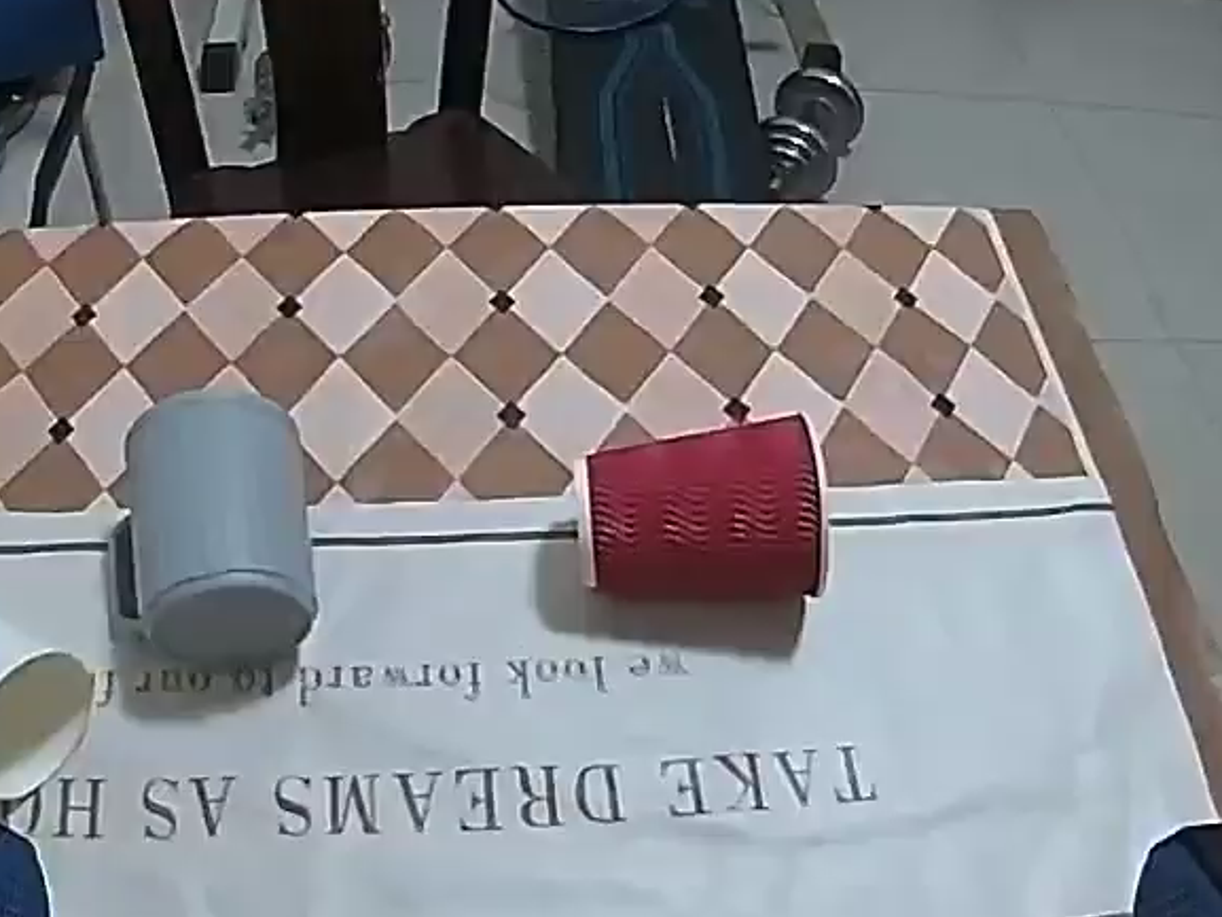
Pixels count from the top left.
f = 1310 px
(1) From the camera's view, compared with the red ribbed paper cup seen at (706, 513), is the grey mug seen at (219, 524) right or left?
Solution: left
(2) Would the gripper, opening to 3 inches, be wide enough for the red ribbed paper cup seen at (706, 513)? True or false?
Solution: false
